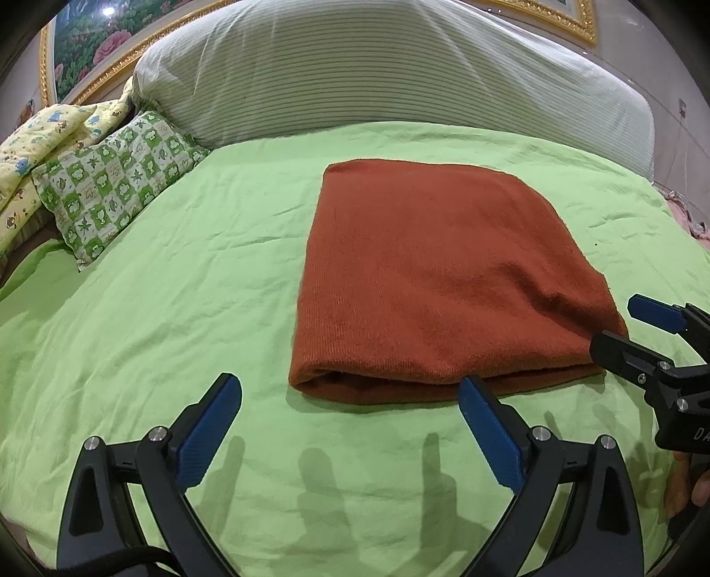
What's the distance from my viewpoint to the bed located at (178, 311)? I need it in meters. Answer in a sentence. Judging by eye, the bed located at (178, 311) is 0.237m from the camera.
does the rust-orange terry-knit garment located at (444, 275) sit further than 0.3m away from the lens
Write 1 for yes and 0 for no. 0
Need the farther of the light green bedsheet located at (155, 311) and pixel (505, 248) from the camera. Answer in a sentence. From the camera's viewpoint, the farther of the light green bedsheet located at (155, 311) and pixel (505, 248) is the light green bedsheet located at (155, 311).
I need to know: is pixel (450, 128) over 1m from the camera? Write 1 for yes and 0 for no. 0
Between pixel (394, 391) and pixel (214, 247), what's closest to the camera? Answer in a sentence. Of pixel (394, 391) and pixel (214, 247), the one in front from the camera's view is pixel (394, 391).
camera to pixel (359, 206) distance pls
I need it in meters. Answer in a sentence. Relative to the camera, pixel (359, 206) sits at a depth of 0.266m.
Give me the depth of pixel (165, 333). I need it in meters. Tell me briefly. The depth of pixel (165, 333) is 0.217m.
